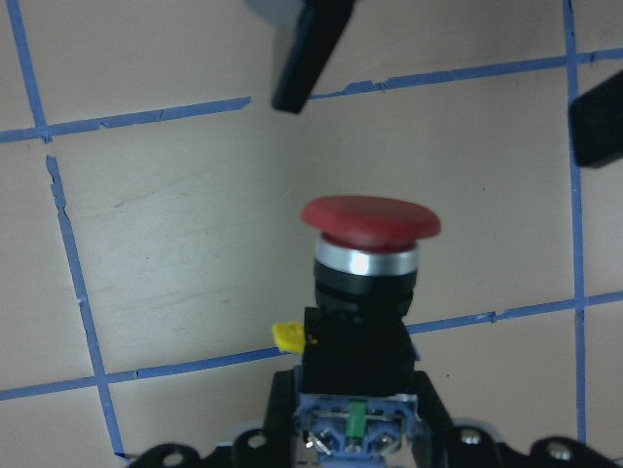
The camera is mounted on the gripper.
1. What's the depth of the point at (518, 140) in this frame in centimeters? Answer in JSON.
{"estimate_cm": 43.3}
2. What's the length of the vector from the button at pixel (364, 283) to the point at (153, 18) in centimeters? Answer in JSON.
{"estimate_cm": 36.1}
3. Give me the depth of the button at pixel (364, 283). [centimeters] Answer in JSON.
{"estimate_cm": 13.4}
